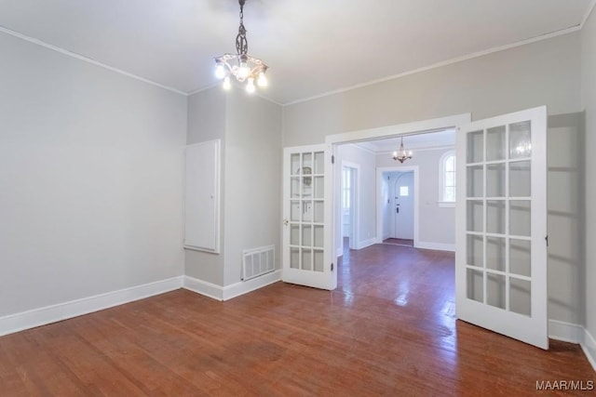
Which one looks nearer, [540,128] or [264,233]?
[540,128]

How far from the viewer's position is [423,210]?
723 centimetres

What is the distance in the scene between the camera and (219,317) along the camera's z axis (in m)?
2.99

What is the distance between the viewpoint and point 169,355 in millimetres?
2252

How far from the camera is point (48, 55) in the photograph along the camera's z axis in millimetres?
2803

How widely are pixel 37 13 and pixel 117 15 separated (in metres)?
0.67

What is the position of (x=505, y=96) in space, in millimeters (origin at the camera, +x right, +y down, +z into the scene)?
(2052, -1014, 2734)

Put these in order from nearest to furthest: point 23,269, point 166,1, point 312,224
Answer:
point 166,1, point 23,269, point 312,224

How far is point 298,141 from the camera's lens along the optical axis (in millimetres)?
4293

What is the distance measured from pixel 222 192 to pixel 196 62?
1.55 meters

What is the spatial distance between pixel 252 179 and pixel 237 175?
302 mm

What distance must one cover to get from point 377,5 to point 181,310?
3584 mm

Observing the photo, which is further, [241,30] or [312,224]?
[312,224]

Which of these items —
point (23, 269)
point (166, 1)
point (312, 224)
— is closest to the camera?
point (166, 1)

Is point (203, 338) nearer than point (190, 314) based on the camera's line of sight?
Yes

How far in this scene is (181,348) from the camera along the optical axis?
2.37 metres

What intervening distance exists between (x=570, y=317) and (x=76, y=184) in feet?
16.4

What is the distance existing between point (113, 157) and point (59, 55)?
1122mm

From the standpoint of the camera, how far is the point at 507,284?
257 centimetres

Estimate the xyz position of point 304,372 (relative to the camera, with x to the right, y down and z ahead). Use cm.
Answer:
(4, 128, 203)

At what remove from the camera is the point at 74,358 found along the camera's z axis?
7.23ft

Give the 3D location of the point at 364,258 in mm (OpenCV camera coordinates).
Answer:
(1424, 1295, 5906)

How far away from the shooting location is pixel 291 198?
4.27 metres
